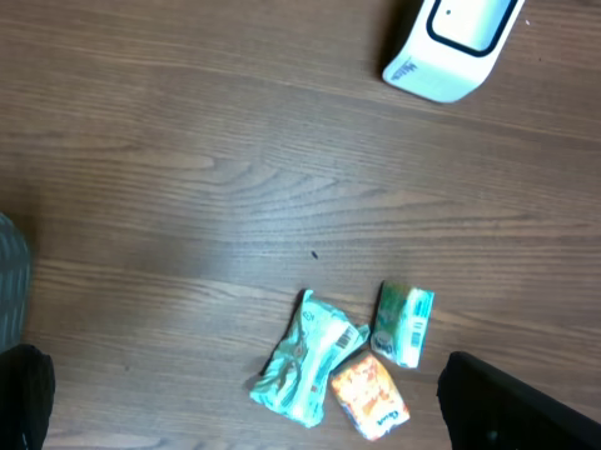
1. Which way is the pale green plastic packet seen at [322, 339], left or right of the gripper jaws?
Right
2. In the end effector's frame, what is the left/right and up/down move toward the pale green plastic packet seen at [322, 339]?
Right: 7.8 cm, then down: 20.1 cm
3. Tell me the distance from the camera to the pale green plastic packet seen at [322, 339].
39.6 cm
